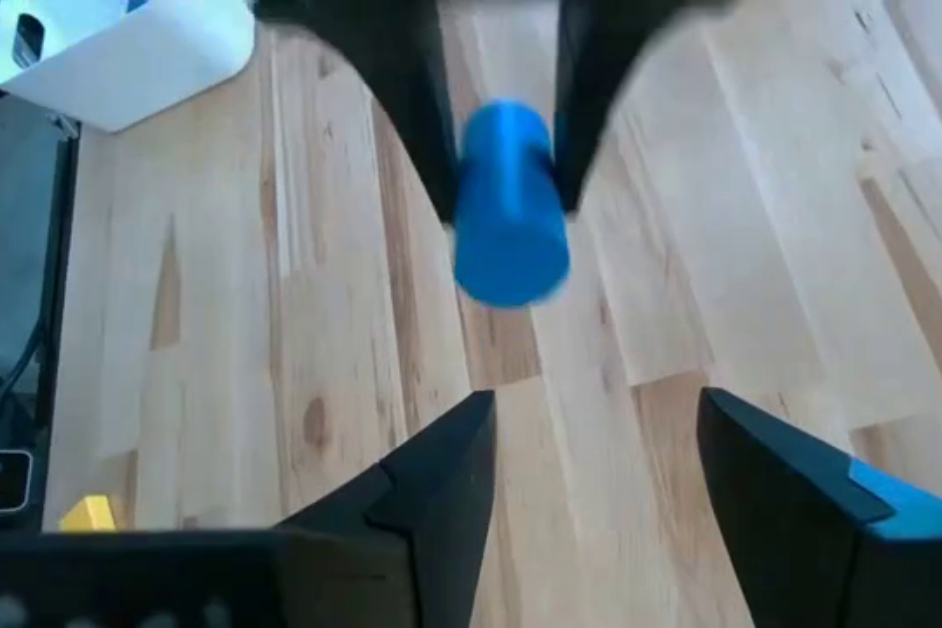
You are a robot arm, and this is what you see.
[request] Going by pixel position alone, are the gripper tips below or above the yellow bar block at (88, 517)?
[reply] Above
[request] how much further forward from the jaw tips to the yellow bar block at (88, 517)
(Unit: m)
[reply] 0.211 metres
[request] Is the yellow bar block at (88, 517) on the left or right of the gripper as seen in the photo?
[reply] Left
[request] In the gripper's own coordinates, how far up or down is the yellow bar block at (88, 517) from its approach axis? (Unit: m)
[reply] Down by 0.205 metres
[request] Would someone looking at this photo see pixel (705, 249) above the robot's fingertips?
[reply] Yes
